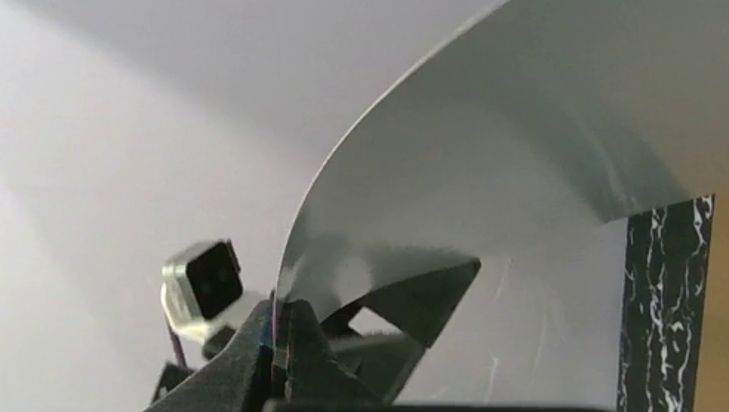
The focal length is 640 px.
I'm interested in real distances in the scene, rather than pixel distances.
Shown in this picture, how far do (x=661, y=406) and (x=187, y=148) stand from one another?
0.584m

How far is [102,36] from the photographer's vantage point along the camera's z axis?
723 millimetres

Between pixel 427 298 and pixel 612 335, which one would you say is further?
pixel 612 335

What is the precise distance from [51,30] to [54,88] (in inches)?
2.63

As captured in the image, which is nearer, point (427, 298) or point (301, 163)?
point (427, 298)

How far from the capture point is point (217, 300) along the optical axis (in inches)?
15.56

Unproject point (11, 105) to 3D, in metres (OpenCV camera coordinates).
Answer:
(-0.397, -0.113, 0.696)

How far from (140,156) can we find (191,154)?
2.30 inches

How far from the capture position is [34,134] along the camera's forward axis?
0.698 metres

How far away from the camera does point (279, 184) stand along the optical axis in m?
0.742

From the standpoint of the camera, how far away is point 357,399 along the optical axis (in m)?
0.087

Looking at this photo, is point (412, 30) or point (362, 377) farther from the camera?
point (412, 30)

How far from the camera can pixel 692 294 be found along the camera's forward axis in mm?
659

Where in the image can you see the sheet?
(514, 101)

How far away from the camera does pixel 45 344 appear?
0.675 meters

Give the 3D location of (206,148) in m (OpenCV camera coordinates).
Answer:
(-0.182, -0.065, 0.731)

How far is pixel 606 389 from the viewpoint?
0.780 meters

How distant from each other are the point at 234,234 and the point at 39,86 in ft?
0.909
